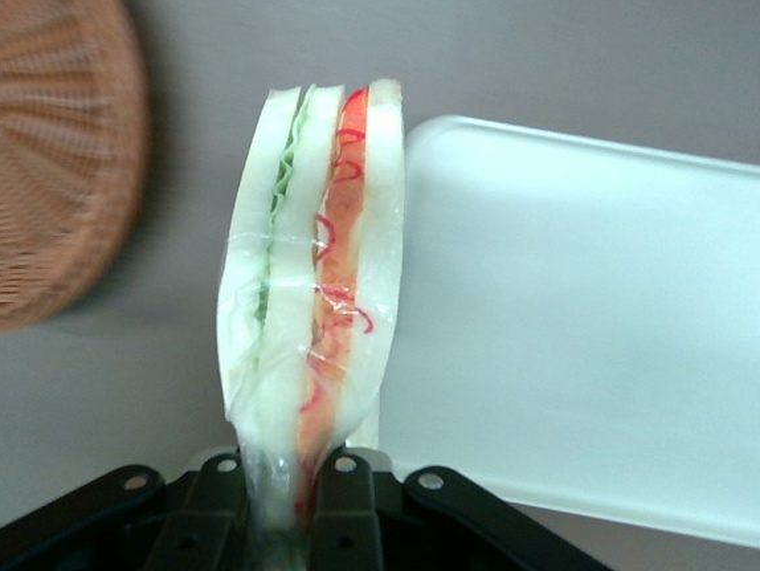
6.6 centimeters of clearance, enough for the sandwich located at <310, 319>? Return JSON.
Answer:
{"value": true}
How far off is the sandwich located at <310, 319> from the reddish-brown wicker basket located at <5, 134> in centimetres? Return JSON.
Answer:
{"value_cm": 29.0}
When you look at this picture and think about how far things are from the camera, which would you say is nearer, the sandwich located at <310, 319> or the cream-white tray located at <575, 319>? Return JSON.
Answer:
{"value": "sandwich"}
